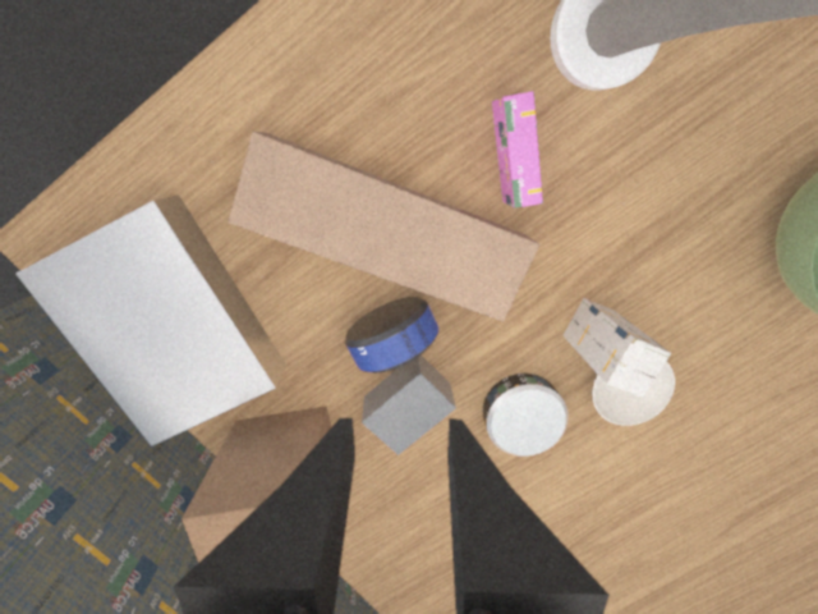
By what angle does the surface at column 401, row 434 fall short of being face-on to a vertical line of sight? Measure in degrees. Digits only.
0

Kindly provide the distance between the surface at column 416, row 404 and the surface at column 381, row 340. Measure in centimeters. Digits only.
9

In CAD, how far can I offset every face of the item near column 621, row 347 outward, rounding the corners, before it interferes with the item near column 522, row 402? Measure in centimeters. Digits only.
5

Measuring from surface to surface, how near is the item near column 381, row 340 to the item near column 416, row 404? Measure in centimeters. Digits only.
3

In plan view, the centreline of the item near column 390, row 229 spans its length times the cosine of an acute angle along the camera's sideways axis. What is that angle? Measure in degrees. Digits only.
21

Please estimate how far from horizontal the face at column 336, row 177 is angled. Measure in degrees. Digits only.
0

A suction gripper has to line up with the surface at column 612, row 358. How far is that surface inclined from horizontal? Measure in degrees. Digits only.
89

